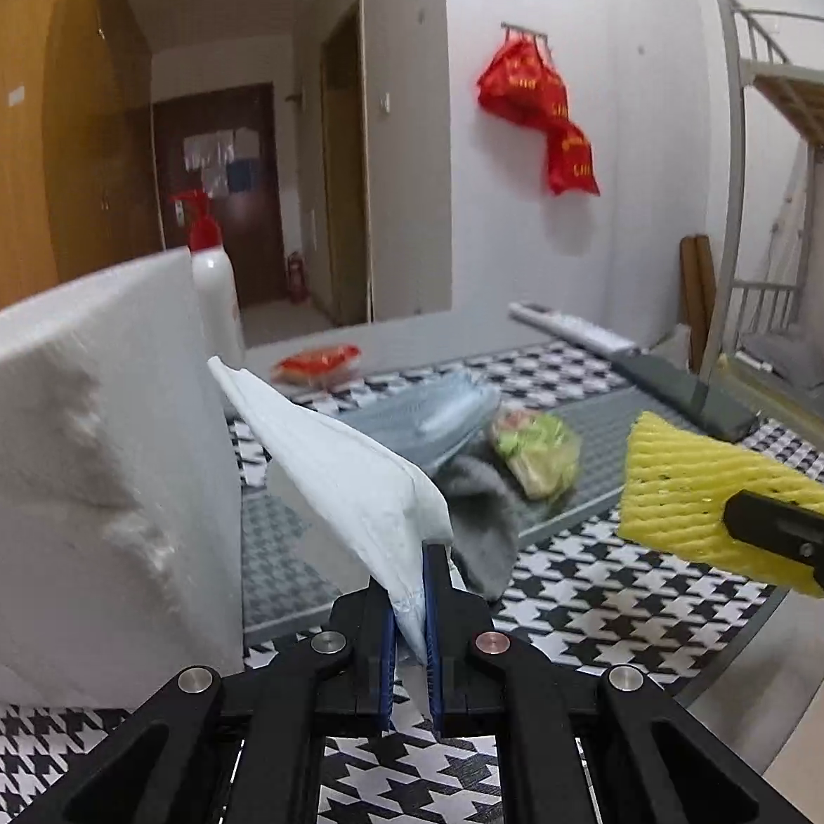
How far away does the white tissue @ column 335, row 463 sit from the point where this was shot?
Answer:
Around 11.4cm
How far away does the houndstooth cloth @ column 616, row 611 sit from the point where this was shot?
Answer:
Around 18.9cm
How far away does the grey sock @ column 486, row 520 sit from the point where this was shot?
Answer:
Around 22.8cm
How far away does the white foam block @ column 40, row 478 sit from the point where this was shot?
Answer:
Around 8.0cm
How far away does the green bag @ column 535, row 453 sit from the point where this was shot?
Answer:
Around 26.1cm
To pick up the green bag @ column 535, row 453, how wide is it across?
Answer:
Around 4.8cm
